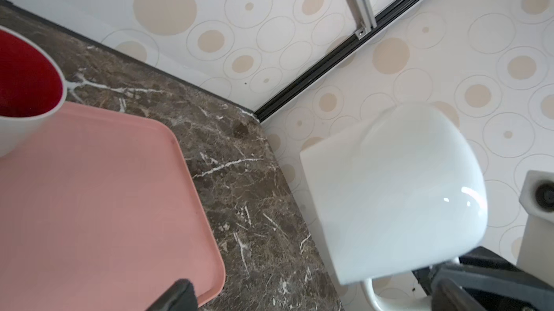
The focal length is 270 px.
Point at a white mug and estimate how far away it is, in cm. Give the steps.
Location: (392, 175)
Edge pixels: (327, 249), (483, 178)
Size in pixels = √((483 - 327)² + (249 - 178)²) = 171 px
Actual size ≈ 8.8 cm
Depth = focal length × actual size / size in pixels = 270 × 8.8 / 171 = 13.9 cm
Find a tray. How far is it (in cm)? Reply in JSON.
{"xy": [74, 228], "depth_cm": 26.6}
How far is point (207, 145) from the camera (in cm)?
53.3
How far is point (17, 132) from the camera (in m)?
0.212
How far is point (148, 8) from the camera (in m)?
0.462
